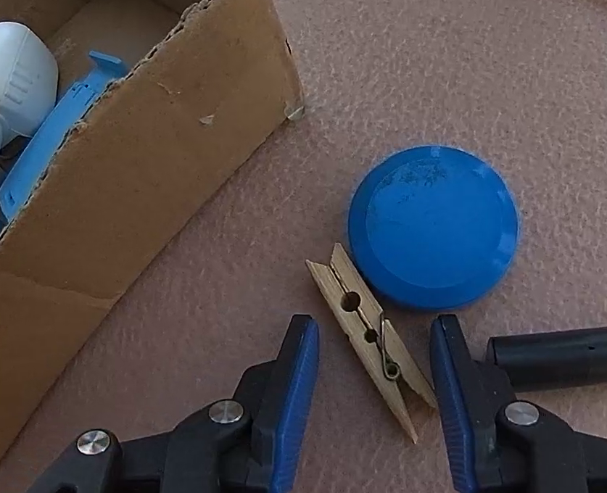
How far from the camera would you say pixel (98, 81) is in cm? Format: JSON
=> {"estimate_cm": 16.7}
Depth estimate for the wooden peg at (370, 346), please. Give it in cm. Format: JSON
=> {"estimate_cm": 11.7}
For this image, determine the depth of pixel (122, 136). Give it in cm. Format: JSON
=> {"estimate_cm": 9.9}
Judging by depth only, is pixel (55, 317) nearer to the viewer than pixel (434, 66)? Format: JSON
=> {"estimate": true}
Report the depth value at pixel (411, 391). Give it in cm. Format: JSON
=> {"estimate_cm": 11.8}
What's the distance to pixel (349, 417) from the camera position in cm? Format: JSON
=> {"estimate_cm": 12.3}
From pixel (98, 81), how far is the wooden peg at (370, 346) in cm? Format: JSON
=> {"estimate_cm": 15.0}
From this vantage point, how far off is pixel (27, 350) in cm? Format: JSON
=> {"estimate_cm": 11.9}
